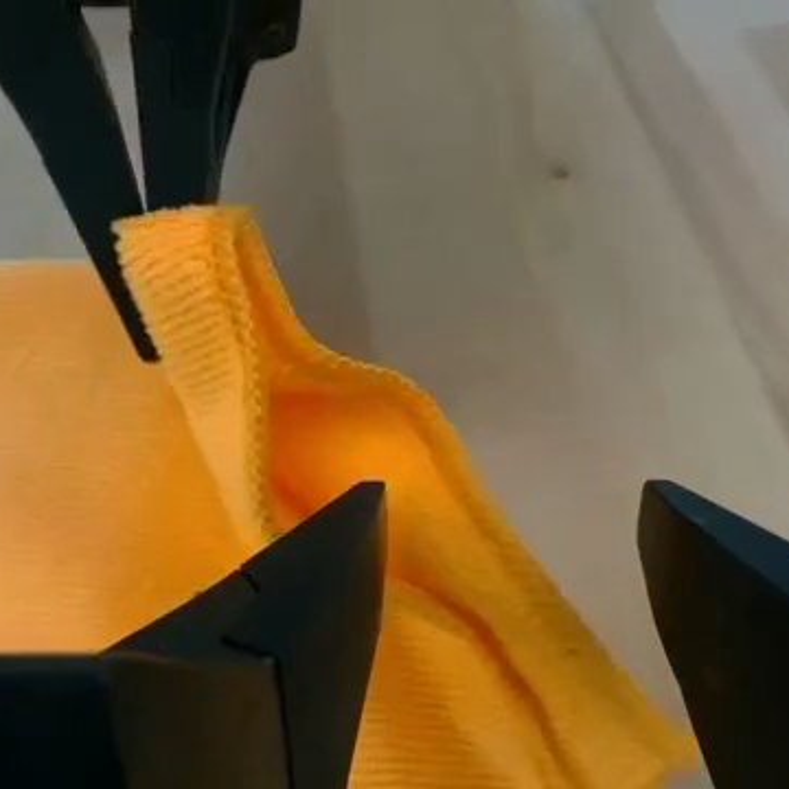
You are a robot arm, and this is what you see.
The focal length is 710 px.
[INFO] the yellow towel at [5, 483] offset left or right: 11.6 cm left
[INFO] the yellow towel at [5, 483] distance to camera: 17.0 cm
